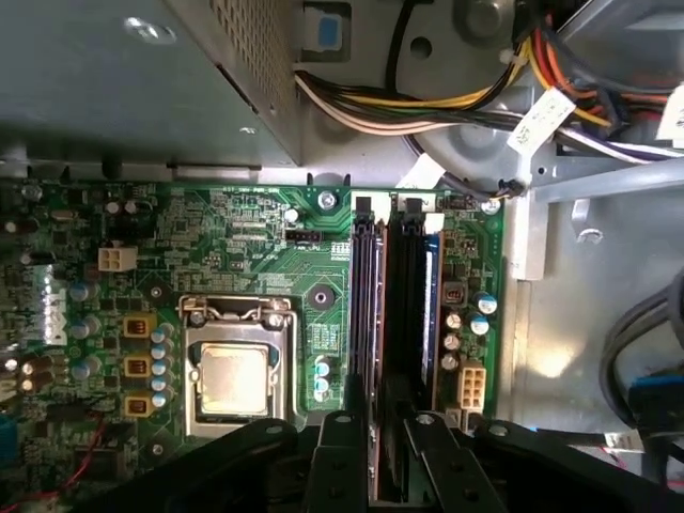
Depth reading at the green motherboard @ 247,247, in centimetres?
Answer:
18.9 cm
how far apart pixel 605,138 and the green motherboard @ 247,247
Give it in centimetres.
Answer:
15.7 cm
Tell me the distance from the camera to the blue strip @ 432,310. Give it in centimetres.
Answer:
16.6 cm
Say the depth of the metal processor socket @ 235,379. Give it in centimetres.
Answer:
19.0 cm
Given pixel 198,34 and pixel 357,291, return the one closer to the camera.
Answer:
Pixel 198,34
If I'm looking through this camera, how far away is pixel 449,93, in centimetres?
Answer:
19.2 cm
